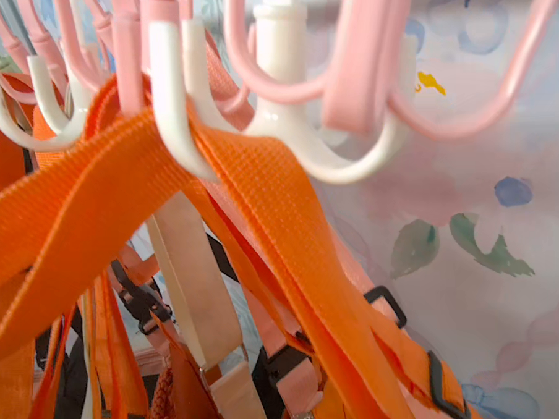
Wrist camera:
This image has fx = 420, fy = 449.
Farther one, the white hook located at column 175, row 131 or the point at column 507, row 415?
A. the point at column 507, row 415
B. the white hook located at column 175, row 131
A
